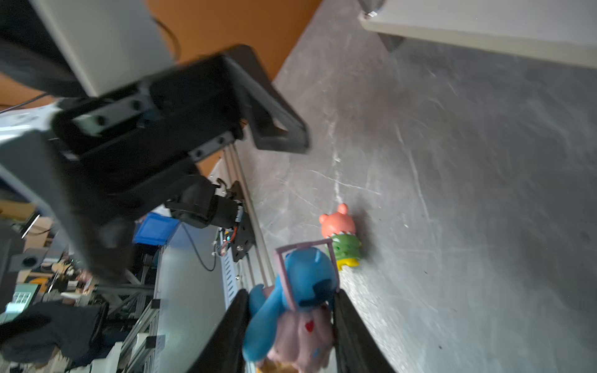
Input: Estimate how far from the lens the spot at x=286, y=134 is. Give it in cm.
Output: Looks like 12.0 cm.
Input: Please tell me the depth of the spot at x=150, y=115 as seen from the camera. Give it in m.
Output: I'd estimate 0.135 m.
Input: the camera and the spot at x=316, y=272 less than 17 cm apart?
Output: yep
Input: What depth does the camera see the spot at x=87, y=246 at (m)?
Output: Around 0.074 m.
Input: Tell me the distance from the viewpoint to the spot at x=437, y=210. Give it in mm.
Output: The spot at x=437, y=210 sits about 208 mm away.
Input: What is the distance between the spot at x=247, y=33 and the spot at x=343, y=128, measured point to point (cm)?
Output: I get 41.8 cm.
